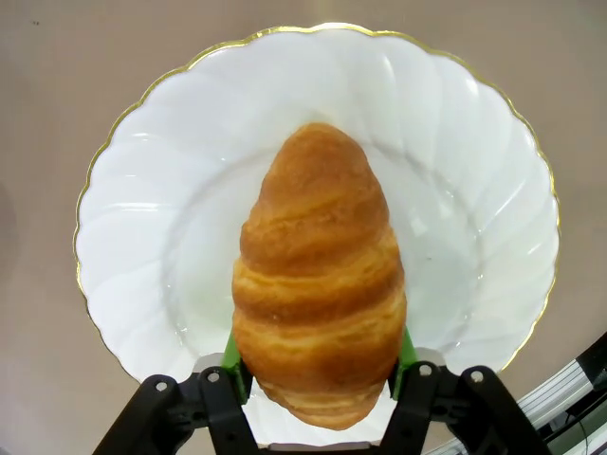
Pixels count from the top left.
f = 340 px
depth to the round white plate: 111 millimeters
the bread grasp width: 56 millimeters
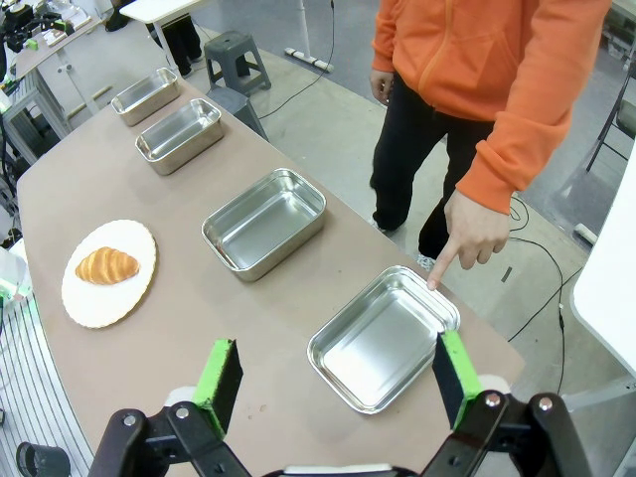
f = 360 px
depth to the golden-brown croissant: 552 millimeters
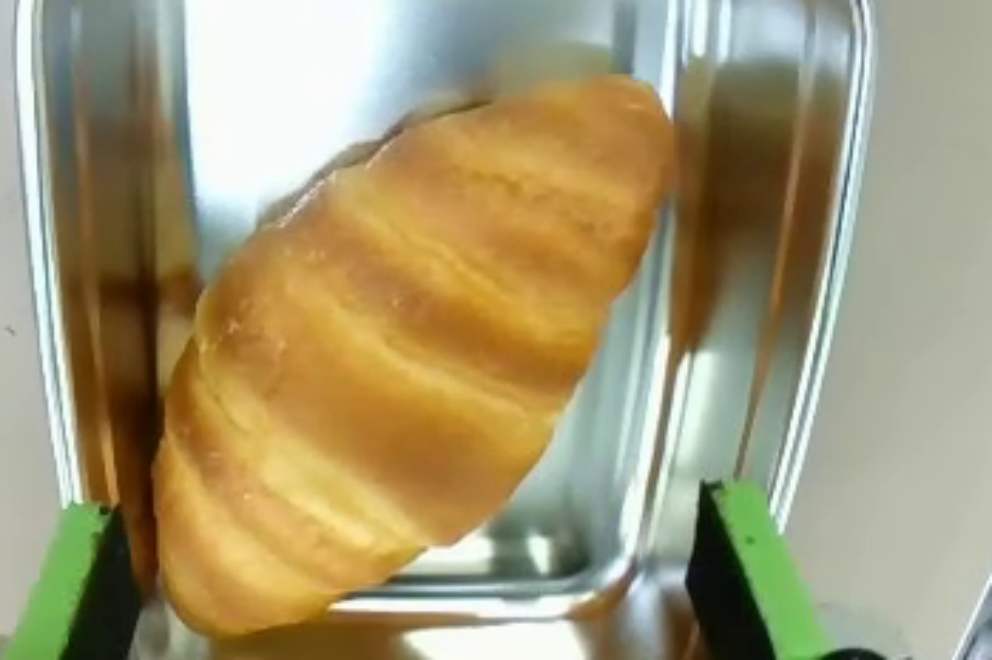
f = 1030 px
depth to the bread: 168 millimeters
